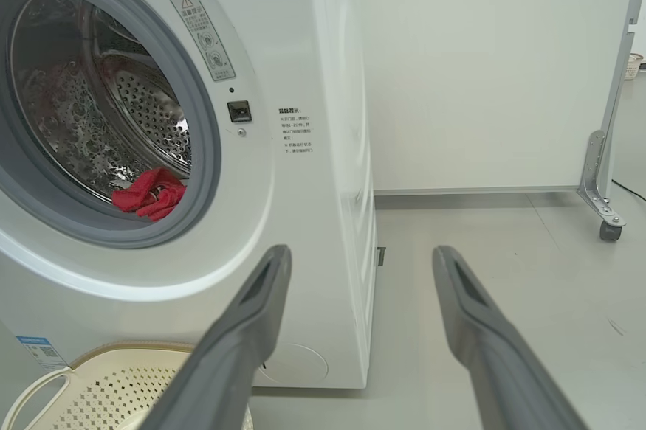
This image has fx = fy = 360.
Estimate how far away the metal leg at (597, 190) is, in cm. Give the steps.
Physical size ≈ 23.6 cm
Endpoints: (588, 145), (608, 240)
Size in the image = √((608 - 588)² + (240 - 145)²) = 97 px
Distance from the camera = focal length × physical size / size in the image = 360 × 23.6 / 97 = 87.6 cm
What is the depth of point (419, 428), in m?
0.52
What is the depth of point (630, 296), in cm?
70.4
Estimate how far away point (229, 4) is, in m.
0.29
